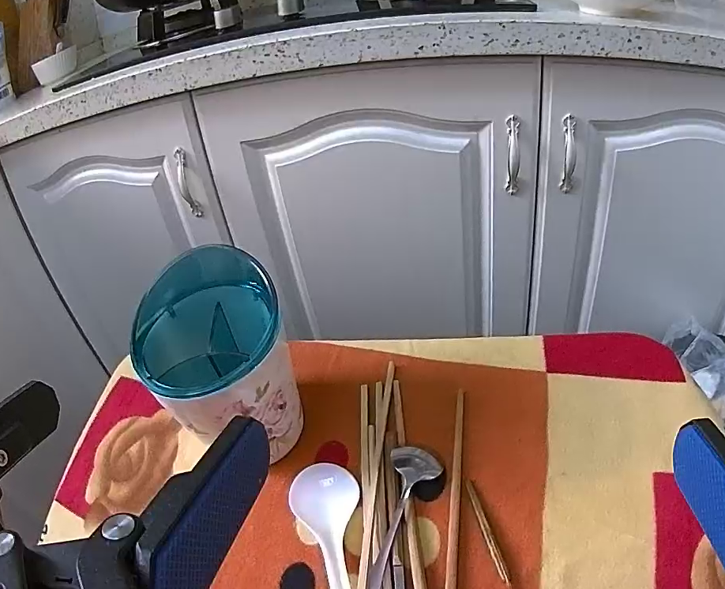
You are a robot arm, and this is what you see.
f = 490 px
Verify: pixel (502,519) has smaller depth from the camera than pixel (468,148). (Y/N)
Y
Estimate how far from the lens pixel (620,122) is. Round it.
52 centimeters
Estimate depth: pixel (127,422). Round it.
44 centimeters
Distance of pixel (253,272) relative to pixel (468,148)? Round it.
35 centimeters
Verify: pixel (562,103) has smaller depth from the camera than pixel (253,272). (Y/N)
N
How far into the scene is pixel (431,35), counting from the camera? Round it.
47 centimeters
